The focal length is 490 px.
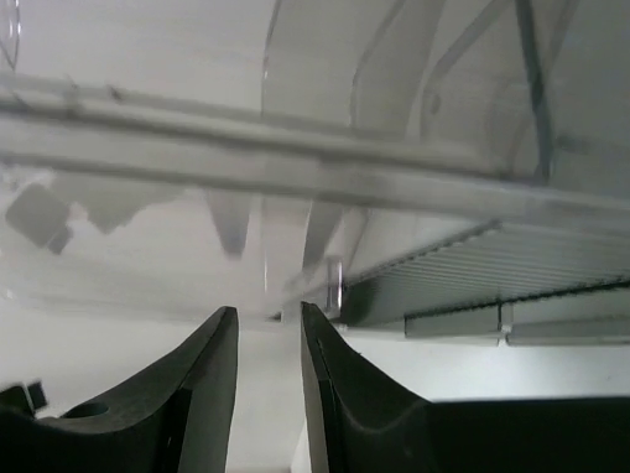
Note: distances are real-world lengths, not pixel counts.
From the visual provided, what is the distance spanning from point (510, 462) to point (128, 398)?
0.208 ft

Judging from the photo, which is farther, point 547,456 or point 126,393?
point 126,393

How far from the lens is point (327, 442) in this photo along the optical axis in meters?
0.065

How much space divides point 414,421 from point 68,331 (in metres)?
0.675

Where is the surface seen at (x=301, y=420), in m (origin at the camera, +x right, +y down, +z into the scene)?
(-0.023, 0.301, 0.793)

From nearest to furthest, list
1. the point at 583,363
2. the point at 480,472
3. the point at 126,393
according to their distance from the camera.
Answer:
1. the point at 480,472
2. the point at 126,393
3. the point at 583,363

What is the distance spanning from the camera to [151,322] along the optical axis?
63.3cm

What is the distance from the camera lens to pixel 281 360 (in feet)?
2.361

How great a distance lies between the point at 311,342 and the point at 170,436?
46mm

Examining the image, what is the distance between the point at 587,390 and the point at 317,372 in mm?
215

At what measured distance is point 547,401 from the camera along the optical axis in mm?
34

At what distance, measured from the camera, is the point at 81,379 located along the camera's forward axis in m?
0.654

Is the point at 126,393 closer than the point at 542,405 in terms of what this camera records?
No

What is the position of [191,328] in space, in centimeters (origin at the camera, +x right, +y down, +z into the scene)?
(-16.7, 12.5, 64.9)

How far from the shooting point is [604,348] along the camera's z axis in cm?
24.3

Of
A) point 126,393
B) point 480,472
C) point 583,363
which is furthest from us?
point 583,363

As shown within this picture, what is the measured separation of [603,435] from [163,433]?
0.052 m

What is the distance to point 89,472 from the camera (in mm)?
46

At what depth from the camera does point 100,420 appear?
62mm

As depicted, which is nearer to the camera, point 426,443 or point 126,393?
point 426,443

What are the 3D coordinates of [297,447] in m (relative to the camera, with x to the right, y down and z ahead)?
(-0.029, 0.349, 0.796)

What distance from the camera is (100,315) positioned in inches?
24.13

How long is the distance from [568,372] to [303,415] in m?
0.589
